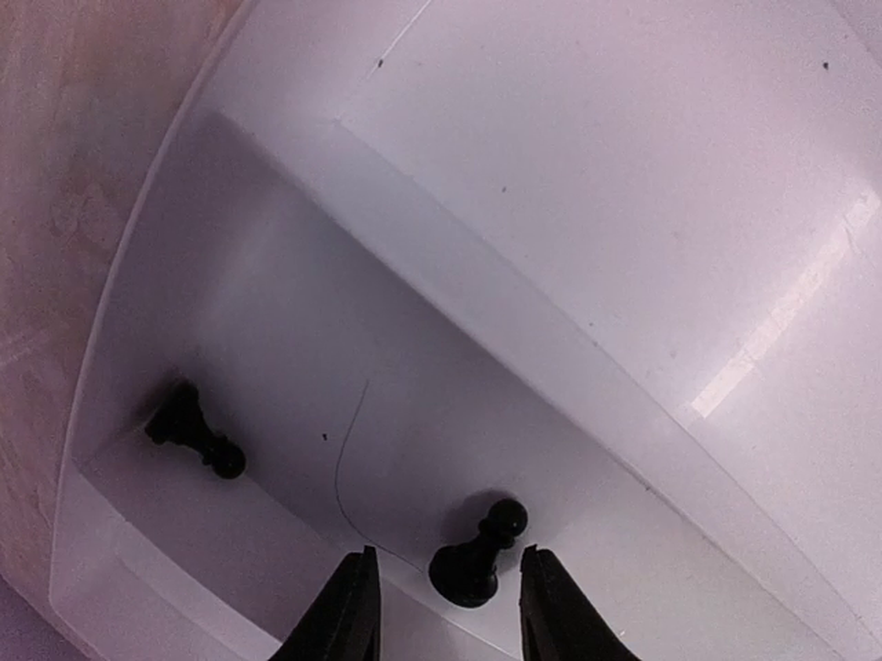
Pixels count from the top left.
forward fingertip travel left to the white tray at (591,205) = 14 mm
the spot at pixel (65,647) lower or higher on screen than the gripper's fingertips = Lower
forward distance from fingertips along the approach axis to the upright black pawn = 6 mm
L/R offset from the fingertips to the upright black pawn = Right: 6 mm
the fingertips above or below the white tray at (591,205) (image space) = Below
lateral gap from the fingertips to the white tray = Right: 23 mm
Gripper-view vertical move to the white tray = Up
